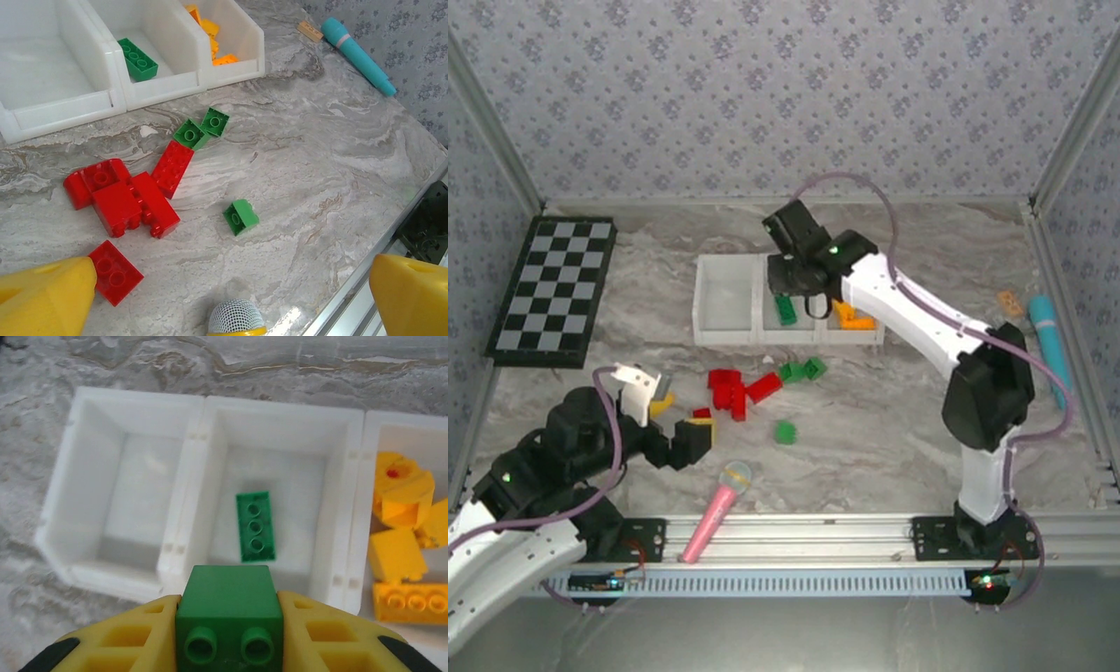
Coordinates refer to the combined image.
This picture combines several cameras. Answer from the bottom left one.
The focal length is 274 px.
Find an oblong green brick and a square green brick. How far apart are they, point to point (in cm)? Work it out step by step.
Oblong green brick: at (254, 526), depth ≈ 25.2 cm
Square green brick: at (226, 598), depth ≈ 8.3 cm
Gap across the image ≈ 2.8 cm
Depth gap = 25.2 − 8.3 = 16.9 cm
Total distance = √(gap across the image² + depth gap²) = √(2.8² + 16.9²) = 17.1 cm
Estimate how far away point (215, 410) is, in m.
0.21
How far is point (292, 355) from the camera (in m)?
0.30
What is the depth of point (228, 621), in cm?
7.4
